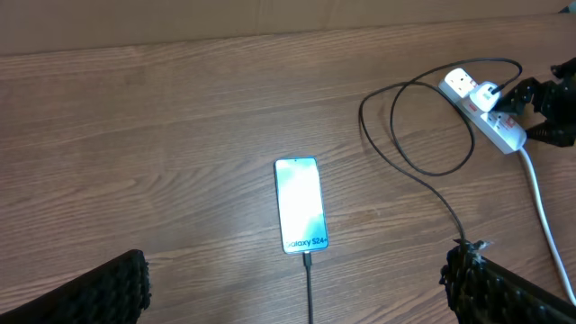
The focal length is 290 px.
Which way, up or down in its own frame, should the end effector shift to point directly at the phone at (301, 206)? Down.
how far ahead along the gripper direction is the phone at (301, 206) Approx. 34 centimeters.
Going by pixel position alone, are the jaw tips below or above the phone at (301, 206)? Below.
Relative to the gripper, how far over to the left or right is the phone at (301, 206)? Right 2 centimeters.
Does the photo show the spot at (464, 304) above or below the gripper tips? Below.
